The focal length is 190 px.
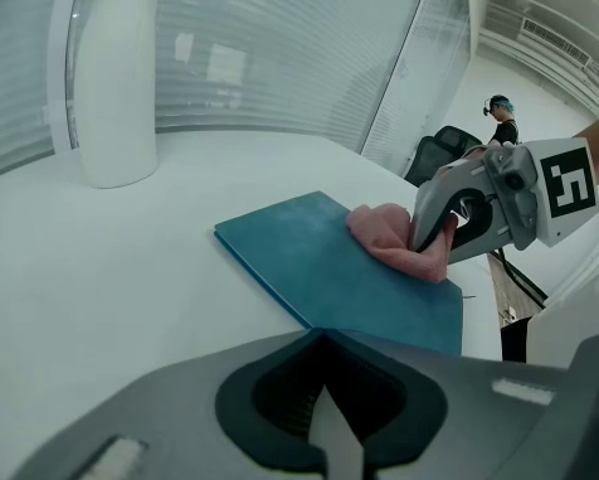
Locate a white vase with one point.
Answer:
(117, 72)

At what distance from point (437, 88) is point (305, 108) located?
1599 mm

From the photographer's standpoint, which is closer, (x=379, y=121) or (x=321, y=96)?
(x=321, y=96)

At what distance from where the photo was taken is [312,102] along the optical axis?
0.54 m

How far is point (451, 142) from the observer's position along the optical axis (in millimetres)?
921

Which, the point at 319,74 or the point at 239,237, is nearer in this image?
the point at 239,237

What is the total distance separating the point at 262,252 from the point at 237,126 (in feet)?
1.42

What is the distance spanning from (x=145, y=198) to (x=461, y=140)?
1488 mm

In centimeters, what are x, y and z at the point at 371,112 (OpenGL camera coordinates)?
(34.0, 62.0, -77.6)

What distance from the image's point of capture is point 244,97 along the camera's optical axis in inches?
15.76

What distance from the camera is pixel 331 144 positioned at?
23.08 inches

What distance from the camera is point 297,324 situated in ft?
0.41

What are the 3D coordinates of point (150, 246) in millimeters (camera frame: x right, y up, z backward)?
(-123, -5, -138)

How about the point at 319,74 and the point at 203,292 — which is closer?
the point at 203,292

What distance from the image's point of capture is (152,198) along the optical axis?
0.18 m

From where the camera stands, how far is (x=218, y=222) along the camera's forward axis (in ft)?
0.59

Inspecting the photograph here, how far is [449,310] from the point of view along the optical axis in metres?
0.15

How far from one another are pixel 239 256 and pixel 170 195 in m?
0.12
